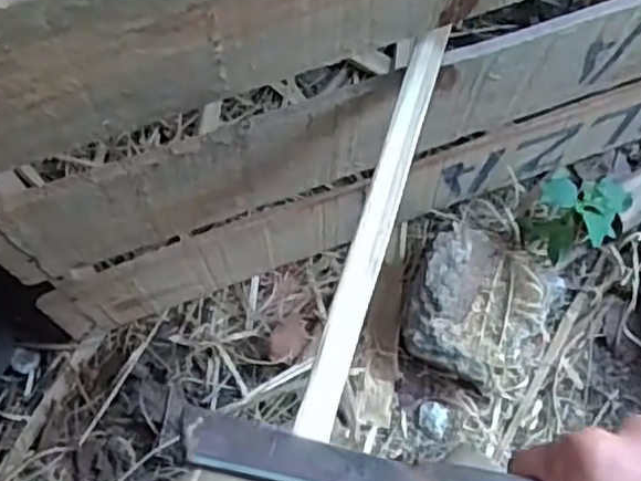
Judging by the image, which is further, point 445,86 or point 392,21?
point 445,86

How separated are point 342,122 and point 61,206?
0.480ft

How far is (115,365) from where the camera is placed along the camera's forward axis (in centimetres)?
53.1

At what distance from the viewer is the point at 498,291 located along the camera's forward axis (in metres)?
0.52

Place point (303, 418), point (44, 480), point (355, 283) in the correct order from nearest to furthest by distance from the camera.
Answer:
point (303, 418), point (355, 283), point (44, 480)

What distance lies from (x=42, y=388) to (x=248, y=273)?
0.554 feet

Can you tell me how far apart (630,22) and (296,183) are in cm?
20.1

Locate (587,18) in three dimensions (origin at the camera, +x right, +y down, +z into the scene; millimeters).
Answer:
(138, -115, 388)

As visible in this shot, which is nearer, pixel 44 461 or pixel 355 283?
pixel 355 283

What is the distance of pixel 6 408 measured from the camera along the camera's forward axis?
1.686ft

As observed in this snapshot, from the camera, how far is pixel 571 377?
529mm

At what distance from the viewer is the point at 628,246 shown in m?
0.55

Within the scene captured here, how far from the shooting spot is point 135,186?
1.185 feet

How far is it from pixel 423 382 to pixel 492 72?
228 millimetres

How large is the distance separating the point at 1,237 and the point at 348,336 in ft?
0.59

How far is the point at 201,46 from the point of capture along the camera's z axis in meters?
0.28

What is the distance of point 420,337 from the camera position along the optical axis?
49.7 centimetres

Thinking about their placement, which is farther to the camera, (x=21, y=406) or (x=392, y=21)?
(x=21, y=406)

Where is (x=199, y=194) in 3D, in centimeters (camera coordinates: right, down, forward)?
(-6.5, -2.5, 39.4)

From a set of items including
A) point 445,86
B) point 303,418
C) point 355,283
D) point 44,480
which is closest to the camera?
point 303,418

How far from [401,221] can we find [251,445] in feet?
1.14

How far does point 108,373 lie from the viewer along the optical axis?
52.8 cm

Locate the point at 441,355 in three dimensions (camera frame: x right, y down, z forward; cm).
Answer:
(8.2, 7.8, 50.0)
